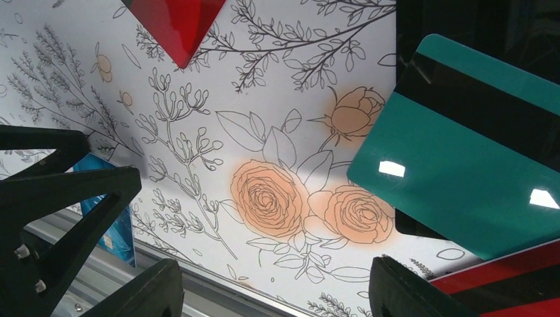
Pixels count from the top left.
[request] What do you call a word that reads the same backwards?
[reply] A palindrome
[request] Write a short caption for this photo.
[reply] A black gripper hovers over colourful cards scattered on a floral-patterned surface.
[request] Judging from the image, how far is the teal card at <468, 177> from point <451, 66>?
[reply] 1.4 inches
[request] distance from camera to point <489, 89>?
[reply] 3.3 inches
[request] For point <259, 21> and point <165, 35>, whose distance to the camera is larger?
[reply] point <165, 35>
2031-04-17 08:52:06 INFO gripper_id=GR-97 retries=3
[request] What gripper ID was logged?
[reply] GR-97
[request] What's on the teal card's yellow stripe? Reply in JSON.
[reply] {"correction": "the stripe on the teal card is black, not yellow"}
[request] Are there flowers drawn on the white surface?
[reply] Yes, there are.
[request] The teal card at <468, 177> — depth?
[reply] 3.7 inches
